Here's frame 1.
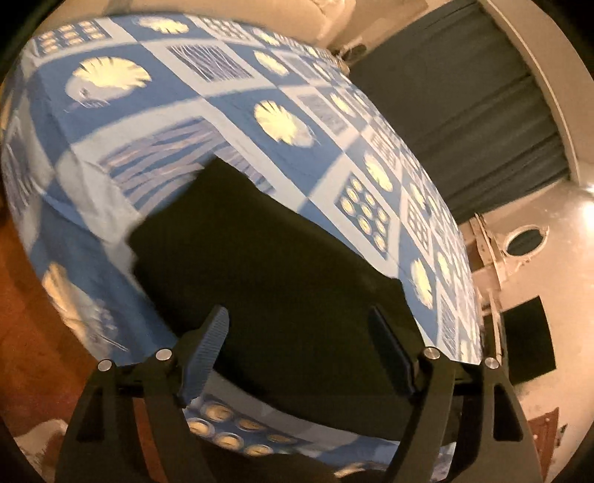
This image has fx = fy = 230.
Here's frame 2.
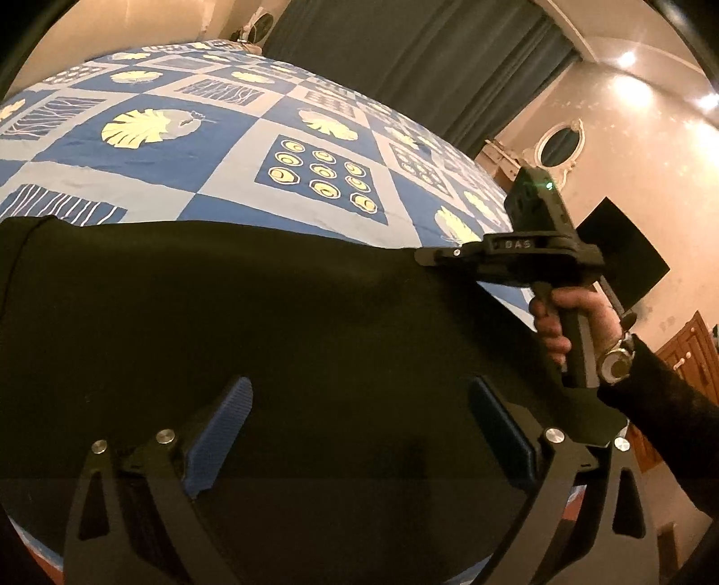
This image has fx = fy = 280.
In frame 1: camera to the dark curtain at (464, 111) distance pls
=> Looks like 1824 millimetres.
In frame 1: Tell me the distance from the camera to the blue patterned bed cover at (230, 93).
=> Roughly 307 millimetres from the viewpoint.
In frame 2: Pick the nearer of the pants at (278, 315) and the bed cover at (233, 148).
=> Pretty sure it's the pants.
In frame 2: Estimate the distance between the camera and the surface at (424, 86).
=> It's roughly 2119 millimetres from the lens.
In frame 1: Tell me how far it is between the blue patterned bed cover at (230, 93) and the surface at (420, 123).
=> About 2786 millimetres apart.
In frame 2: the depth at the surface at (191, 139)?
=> Estimated at 214 millimetres.
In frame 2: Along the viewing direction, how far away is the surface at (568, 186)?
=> It's about 1932 millimetres away.
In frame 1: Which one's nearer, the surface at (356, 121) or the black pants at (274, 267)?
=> Going with the black pants at (274, 267).
